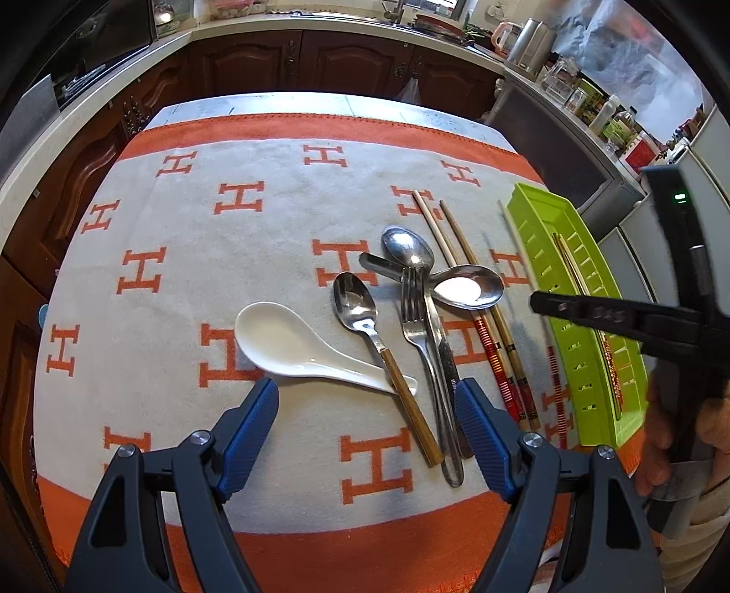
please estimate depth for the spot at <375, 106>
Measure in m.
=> It's roughly 0.380 m from the lens.
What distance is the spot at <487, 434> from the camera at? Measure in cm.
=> I'd estimate 8.2 cm.
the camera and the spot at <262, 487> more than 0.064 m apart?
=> Yes
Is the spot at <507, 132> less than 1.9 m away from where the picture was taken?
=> Yes
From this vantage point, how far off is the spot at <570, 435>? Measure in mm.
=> Roughly 190 mm.
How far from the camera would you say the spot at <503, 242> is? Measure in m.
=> Roughly 0.274 m from the viewpoint.
